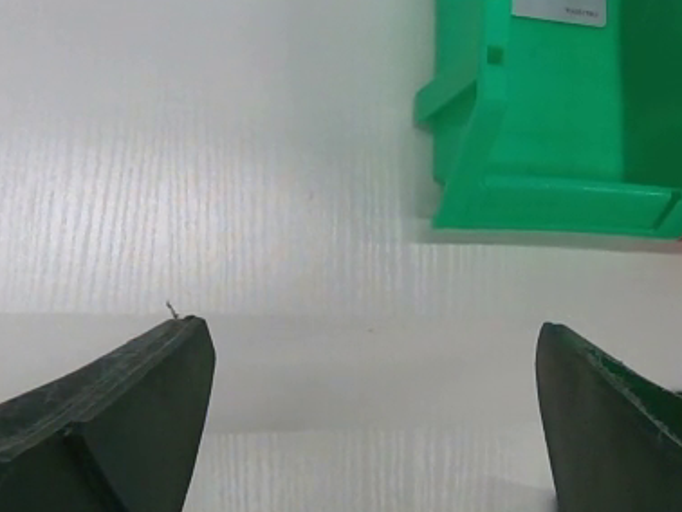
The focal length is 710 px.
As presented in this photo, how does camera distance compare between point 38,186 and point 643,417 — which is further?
point 38,186

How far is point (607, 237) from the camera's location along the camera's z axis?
1.101ft

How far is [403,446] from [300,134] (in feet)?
0.466

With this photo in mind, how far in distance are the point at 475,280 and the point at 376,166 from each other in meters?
0.068

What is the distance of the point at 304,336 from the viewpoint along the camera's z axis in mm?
300

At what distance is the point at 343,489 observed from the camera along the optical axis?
0.299 m

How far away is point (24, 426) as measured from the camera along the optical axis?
0.089m

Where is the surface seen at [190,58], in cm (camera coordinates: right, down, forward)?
(-6.2, -8.2, 29.9)

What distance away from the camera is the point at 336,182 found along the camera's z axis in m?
0.308

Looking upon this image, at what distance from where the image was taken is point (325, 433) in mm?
299

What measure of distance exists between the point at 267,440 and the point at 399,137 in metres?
0.142

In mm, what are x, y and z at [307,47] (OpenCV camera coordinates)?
(-14, -91, 310)

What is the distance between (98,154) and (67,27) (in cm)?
5.2

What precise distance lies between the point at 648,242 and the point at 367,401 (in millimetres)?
162

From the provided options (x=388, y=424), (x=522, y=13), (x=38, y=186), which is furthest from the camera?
(x=522, y=13)

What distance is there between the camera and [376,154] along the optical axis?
313 mm

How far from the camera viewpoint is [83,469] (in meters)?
0.092

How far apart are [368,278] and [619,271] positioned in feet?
0.417

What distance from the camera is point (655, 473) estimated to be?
0.254ft

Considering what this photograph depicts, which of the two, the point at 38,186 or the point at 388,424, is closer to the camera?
the point at 38,186

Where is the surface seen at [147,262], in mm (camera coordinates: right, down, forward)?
(-77, 3, 289)

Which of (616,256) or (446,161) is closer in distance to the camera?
(446,161)

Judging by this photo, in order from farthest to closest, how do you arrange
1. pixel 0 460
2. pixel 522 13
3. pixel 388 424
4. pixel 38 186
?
pixel 522 13, pixel 388 424, pixel 38 186, pixel 0 460
